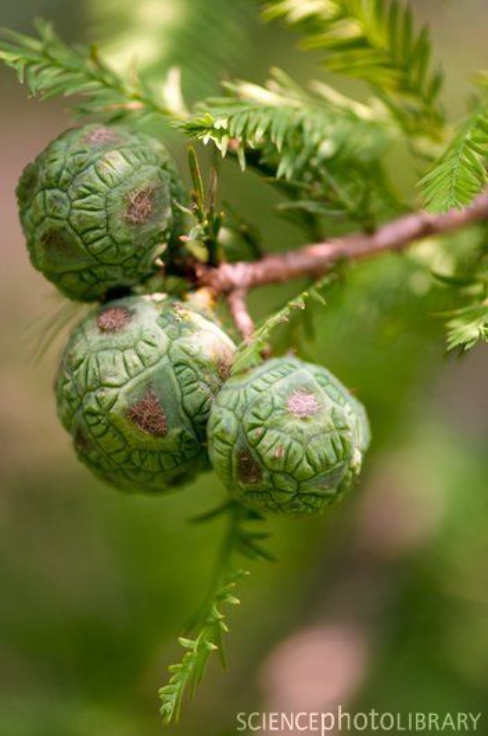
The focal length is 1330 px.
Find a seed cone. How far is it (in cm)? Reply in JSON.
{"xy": [142, 390], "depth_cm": 17.2}
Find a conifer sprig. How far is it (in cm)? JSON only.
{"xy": [212, 607], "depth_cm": 16.9}
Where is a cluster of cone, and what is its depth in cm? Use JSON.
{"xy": [168, 343], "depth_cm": 17.4}
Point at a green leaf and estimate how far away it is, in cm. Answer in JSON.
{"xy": [304, 145], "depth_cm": 19.2}
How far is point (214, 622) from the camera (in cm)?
16.7
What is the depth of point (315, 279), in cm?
20.6
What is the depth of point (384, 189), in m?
0.217
